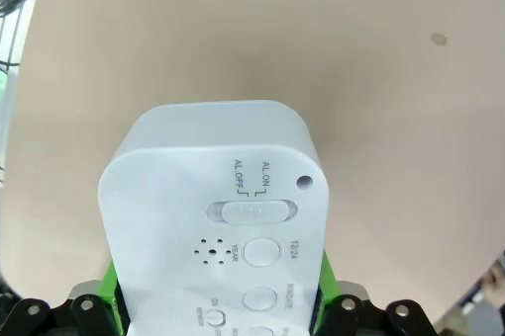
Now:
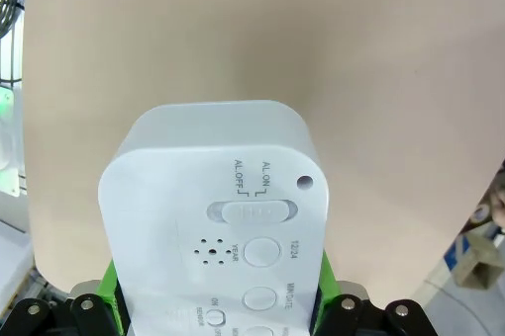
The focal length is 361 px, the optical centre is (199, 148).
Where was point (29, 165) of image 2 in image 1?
[9, 158]
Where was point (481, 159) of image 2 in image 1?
[491, 238]
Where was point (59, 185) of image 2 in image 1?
[39, 188]
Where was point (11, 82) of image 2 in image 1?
[7, 65]
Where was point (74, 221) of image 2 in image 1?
[48, 230]
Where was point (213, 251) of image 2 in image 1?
moved
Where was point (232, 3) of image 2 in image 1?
[274, 28]
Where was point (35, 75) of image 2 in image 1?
[33, 63]
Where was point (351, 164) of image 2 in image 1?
[362, 225]
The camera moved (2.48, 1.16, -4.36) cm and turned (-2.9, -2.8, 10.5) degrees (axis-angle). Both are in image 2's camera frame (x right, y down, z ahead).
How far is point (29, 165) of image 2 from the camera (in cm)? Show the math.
In image 1: (9, 158)
Lens distortion: too large to triangulate
Depth by eye ~ 46.0 cm
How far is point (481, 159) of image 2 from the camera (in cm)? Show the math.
In image 1: (491, 238)
Lens distortion: too large to triangulate
Depth by eye ~ 33.7 cm
